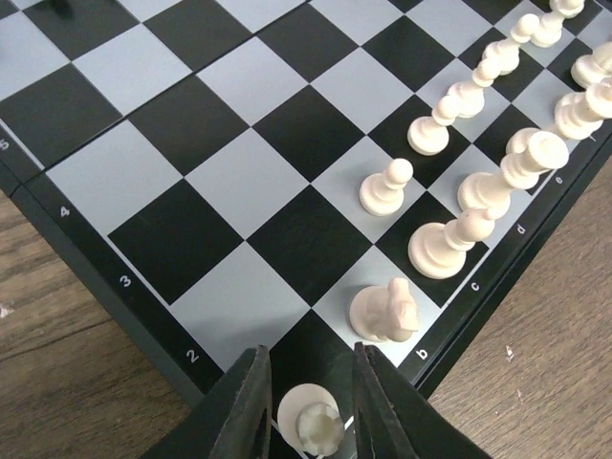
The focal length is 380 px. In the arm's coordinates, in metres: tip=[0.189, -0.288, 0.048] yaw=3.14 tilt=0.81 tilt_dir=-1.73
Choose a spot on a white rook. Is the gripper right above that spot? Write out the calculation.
White rook: pixel (311, 423)
Going straight down, the gripper lands at: (301, 370)
Offset right in the image ≈ -0.001 m
Offset up in the image ≈ -0.012 m
Image right, in the arm's axes = (cos(yaw), sin(yaw)) = (cos(3.14), sin(3.14)) = (-1.000, 0.002)
Image up, in the arm's axes = (-sin(yaw), cos(yaw)) = (-0.002, -1.000)
Move = offset right × image right + offset up × image up = -0.001 × (-1.000, 0.002) + (-0.012) × (-0.002, -1.000) = (0.001, 0.012) m
New position = tip + move = (0.189, -0.288) + (0.001, 0.012) = (0.190, -0.276) m
Distance to move = √(0.001² + 0.012²) = 0.012 m
Lined up (within 0.02 m)? 0.012 < 0.02, so yes
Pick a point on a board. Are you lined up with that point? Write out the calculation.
Board: pixel (239, 143)
Going straight down, the gripper lands at: (301, 370)
Offset right in the image ≈ -0.023 m
Offset up in the image ≈ 0.078 m
Image right, in the arm's axes = (cos(yaw), sin(yaw)) = (cos(3.14), sin(3.14)) = (-1.000, 0.002)
Image up, in the arm's axes = (-sin(yaw), cos(yaw)) = (-0.002, -1.000)
Move = offset right × image right + offset up × image up = -0.023 × (-1.000, 0.002) + 0.078 × (-0.002, -1.000) = (0.023, -0.078) m
New position = tip + move = (0.189, -0.288) + (0.023, -0.078) = (0.212, -0.366) m
Distance to move = √(0.023² + (-0.078)²) = 0.081 m
Lined up (within 0.02 m)? 0.081 ≥ 0.02, so no
